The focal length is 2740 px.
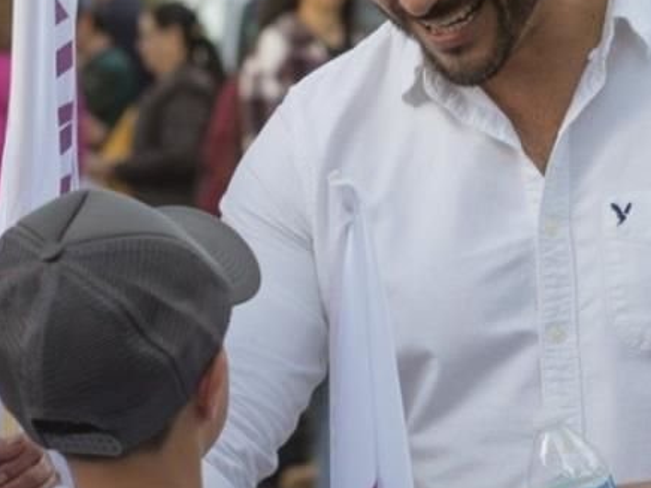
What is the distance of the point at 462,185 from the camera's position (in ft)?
12.7

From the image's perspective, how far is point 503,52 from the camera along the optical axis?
3.77 meters

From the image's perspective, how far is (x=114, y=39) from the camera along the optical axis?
13.4 meters

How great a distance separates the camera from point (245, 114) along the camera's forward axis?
35.5 ft

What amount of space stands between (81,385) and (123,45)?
35.0ft

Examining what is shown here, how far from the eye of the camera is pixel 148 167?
37.8 ft

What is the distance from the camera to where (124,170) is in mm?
11514

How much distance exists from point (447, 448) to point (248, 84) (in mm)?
6951

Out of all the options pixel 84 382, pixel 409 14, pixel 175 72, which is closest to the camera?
pixel 84 382

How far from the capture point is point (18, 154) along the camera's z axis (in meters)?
3.84

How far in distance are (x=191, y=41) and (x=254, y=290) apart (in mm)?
9178

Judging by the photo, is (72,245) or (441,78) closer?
(72,245)

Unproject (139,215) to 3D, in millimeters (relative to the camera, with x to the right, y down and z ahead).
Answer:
(-200, -30, 2946)

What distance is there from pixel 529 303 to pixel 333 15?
7043 mm

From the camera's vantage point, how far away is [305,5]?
35.6ft

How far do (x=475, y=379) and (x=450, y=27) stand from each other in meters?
0.49

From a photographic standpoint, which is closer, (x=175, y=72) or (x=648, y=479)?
(x=648, y=479)

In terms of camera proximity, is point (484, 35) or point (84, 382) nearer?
point (84, 382)

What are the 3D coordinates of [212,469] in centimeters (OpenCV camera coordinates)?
(-16, 31, 384)

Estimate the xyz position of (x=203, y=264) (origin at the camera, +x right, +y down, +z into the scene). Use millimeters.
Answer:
(-130, 22, 2942)

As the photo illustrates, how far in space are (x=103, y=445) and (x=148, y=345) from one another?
117 millimetres

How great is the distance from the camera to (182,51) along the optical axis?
12.4 metres

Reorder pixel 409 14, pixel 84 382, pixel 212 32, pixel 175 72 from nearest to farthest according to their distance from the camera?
pixel 84 382 < pixel 409 14 < pixel 175 72 < pixel 212 32
